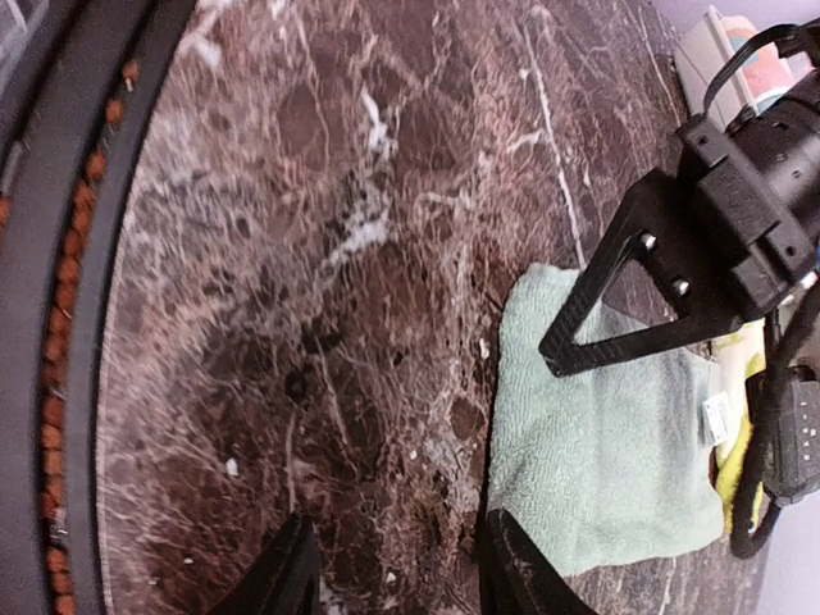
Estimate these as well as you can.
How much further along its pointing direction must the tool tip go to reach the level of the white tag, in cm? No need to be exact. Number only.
12
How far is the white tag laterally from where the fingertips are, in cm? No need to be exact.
21 to the right
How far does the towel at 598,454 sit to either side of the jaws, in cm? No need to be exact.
9 to the right
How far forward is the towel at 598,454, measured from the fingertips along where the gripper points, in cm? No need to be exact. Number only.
7
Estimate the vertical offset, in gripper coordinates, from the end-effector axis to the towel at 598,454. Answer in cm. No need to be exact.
5 down
